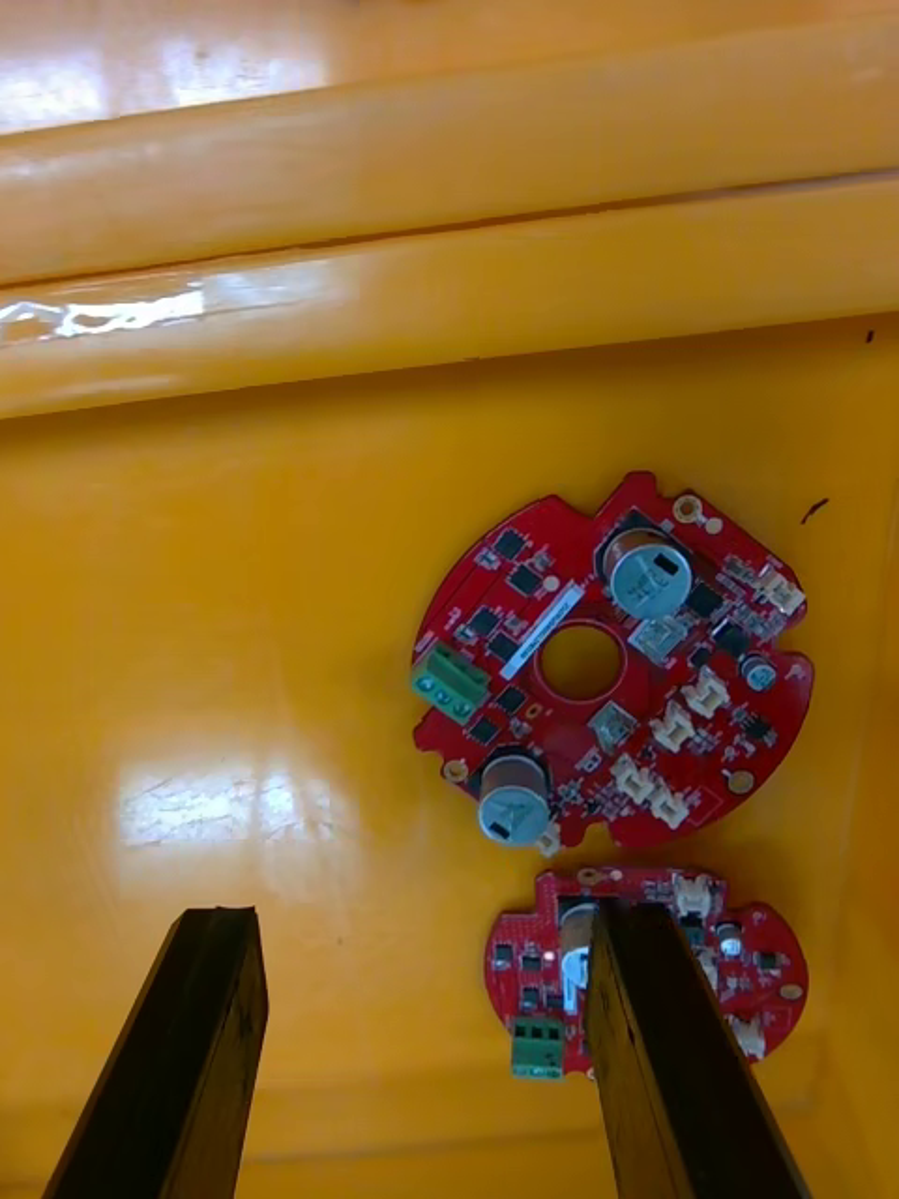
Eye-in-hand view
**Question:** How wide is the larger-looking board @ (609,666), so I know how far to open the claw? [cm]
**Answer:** 9.2 centimetres

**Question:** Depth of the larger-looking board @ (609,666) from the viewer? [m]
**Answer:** 0.175 metres

